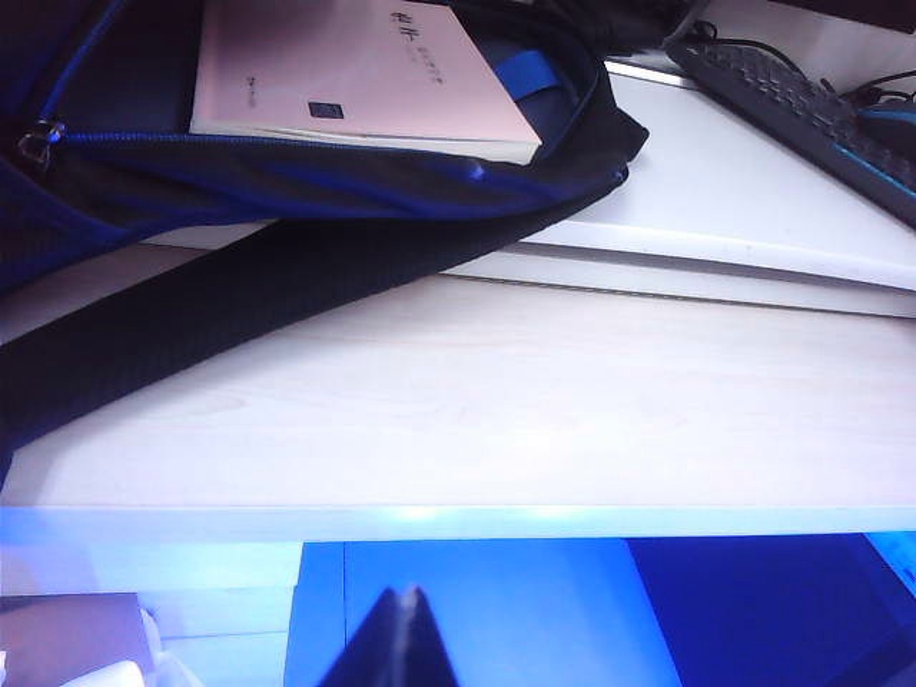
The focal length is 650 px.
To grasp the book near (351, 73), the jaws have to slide left.
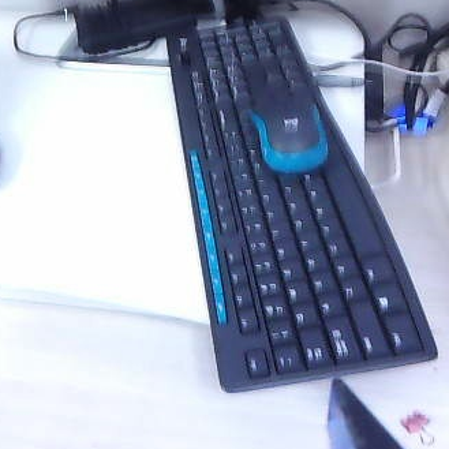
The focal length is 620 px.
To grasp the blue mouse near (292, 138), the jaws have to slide right.
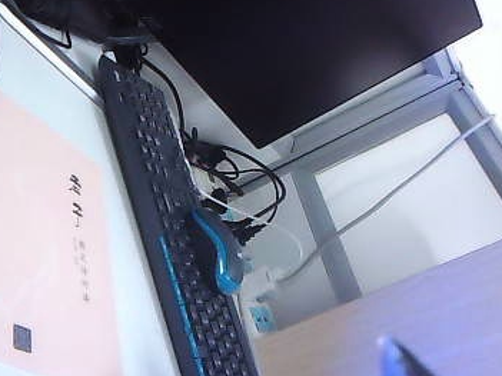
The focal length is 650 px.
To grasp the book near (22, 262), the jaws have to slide left.
